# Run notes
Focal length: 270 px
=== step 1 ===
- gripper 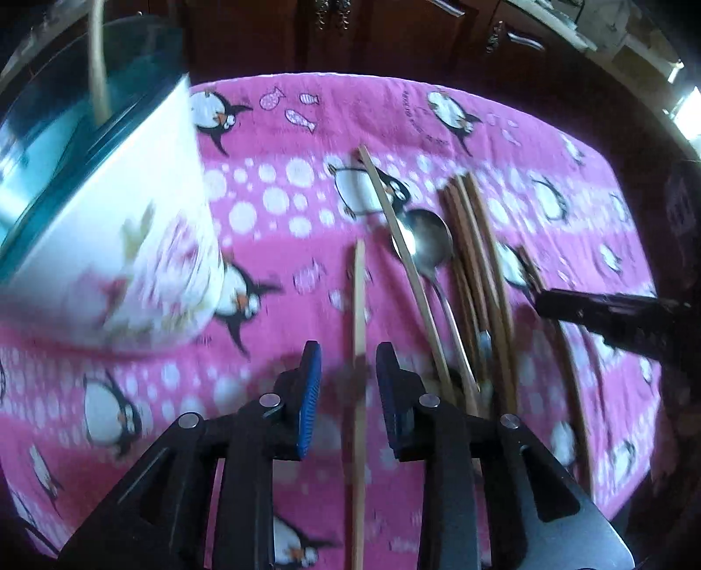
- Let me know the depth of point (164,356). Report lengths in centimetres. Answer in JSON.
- {"value_cm": 12}
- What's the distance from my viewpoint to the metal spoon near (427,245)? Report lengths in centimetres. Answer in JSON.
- {"value_cm": 16}
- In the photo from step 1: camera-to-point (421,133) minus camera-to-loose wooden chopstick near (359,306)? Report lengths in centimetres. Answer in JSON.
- {"value_cm": 4}
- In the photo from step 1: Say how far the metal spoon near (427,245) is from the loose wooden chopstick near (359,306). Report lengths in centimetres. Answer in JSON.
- {"value_cm": 6}
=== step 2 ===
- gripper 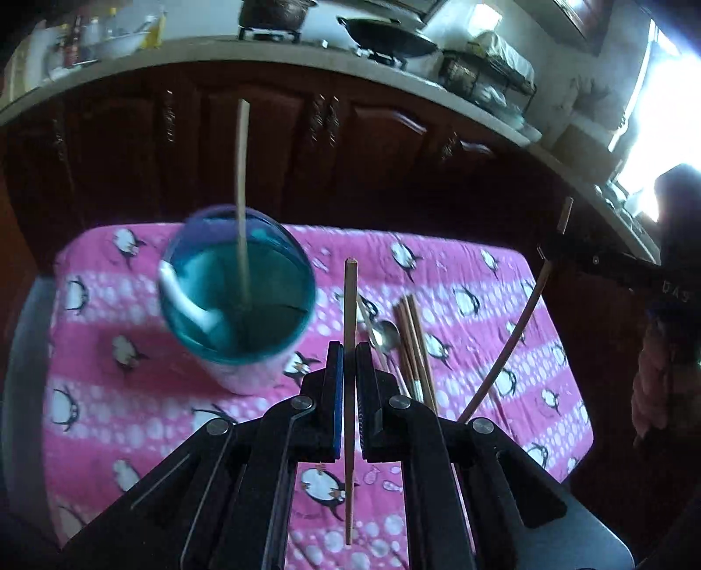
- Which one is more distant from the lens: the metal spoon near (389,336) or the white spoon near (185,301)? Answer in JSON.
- {"value": "metal spoon"}
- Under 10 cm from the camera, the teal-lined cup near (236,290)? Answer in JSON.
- {"value": false}
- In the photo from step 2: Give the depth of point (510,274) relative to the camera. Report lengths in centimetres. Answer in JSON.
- {"value_cm": 46}
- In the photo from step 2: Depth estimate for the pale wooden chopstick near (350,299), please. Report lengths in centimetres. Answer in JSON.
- {"value_cm": 11}
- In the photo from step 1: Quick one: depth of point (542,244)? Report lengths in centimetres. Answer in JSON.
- {"value_cm": 19}
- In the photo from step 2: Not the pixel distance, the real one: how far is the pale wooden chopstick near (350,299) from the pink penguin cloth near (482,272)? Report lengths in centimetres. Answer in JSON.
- {"value_cm": 41}
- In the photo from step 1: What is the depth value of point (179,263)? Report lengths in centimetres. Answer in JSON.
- {"value_cm": 8}
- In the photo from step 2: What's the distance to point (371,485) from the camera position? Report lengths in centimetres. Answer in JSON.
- {"value_cm": 21}
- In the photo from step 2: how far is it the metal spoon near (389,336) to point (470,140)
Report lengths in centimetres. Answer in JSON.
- {"value_cm": 80}
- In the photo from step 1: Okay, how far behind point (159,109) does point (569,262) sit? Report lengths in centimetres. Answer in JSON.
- {"value_cm": 14}
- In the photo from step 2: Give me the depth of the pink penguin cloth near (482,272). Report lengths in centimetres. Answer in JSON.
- {"value_cm": 44}
